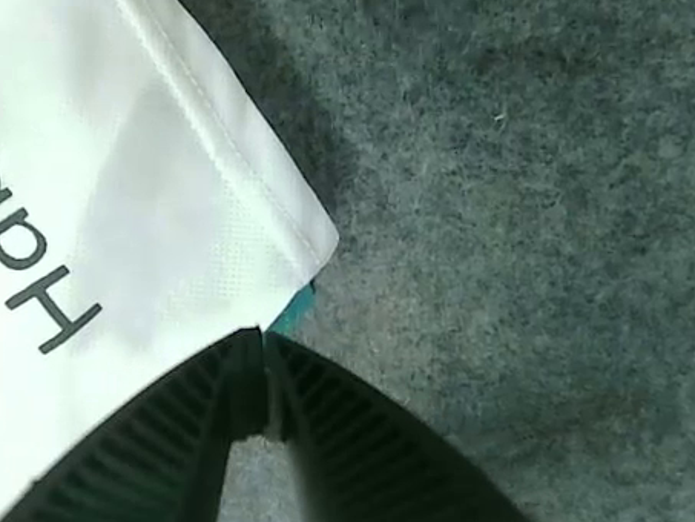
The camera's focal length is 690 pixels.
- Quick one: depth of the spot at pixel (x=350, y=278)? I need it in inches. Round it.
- 9 in
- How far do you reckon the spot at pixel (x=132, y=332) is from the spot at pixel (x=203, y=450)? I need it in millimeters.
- 85 mm
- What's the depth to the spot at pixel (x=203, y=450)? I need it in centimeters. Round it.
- 10 cm
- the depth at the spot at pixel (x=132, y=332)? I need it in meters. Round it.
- 0.18 m
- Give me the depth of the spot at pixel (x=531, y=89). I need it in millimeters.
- 214 mm
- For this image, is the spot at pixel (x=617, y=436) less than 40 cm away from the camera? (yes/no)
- yes
